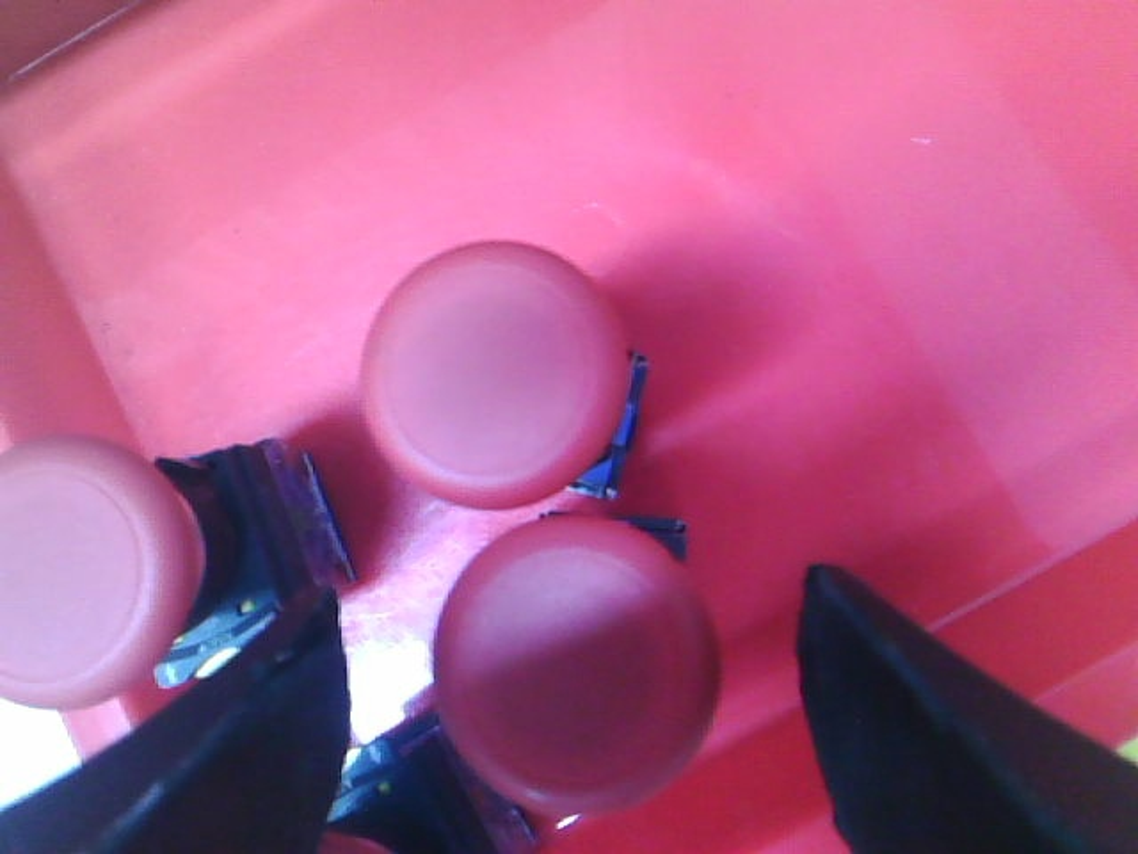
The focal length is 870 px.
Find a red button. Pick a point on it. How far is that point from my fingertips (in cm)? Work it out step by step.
Where the fingertips would meet: at (585, 646), depth ≈ 11.7 cm
Red button: at (495, 354), depth ≈ 12.1 cm
Forward = object depth − fingertip depth = 12.1 − 11.7 = 0.4 cm
Right of the fingertips ≈ -1.2 cm
Down from the fingertips ≈ -3.9 cm
Total distance = √(forward² + right² + down²) = √(0.4² + (-1.2)² + (-3.9)²) = 4.1 cm
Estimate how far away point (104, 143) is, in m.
0.21
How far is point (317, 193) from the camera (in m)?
0.21
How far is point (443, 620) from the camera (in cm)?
11.9
